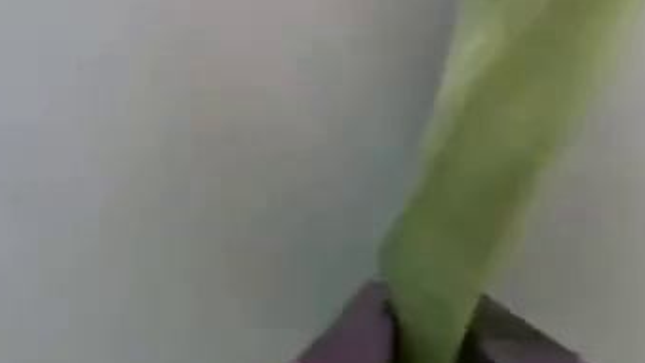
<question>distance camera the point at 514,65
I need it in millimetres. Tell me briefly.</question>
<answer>I'd estimate 100 mm.</answer>
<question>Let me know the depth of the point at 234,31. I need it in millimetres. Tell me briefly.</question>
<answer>Estimated at 109 mm.</answer>
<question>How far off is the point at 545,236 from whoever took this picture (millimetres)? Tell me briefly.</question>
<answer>Estimated at 103 mm.</answer>
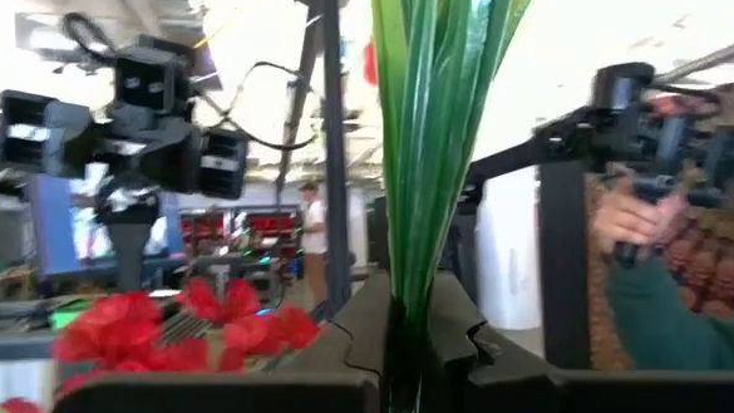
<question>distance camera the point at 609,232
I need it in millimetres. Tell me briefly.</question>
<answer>I'd estimate 579 mm.</answer>
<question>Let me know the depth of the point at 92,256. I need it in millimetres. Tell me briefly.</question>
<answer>Estimated at 1027 mm.</answer>
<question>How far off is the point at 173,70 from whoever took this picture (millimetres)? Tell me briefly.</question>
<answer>Estimated at 338 mm.</answer>
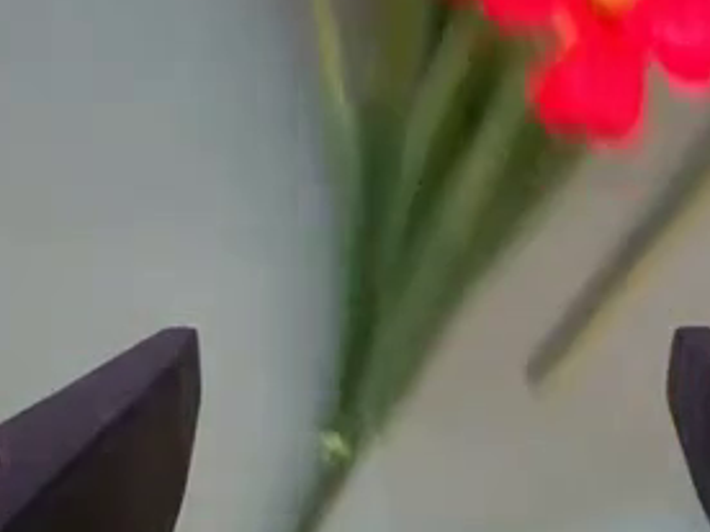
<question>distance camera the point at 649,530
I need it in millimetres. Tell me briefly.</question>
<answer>I'd estimate 218 mm.</answer>
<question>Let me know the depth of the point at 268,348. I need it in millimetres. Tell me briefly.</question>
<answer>Estimated at 188 mm.</answer>
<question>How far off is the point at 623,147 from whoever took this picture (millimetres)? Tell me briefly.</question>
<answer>Estimated at 167 mm.</answer>
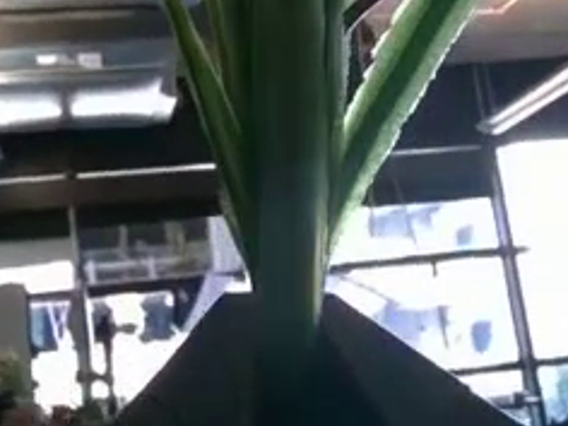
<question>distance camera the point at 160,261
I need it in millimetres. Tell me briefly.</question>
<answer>I'd estimate 4366 mm.</answer>
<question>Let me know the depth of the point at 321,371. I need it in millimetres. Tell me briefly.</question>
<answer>Estimated at 88 mm.</answer>
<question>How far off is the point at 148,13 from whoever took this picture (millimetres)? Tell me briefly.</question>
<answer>Estimated at 3538 mm.</answer>
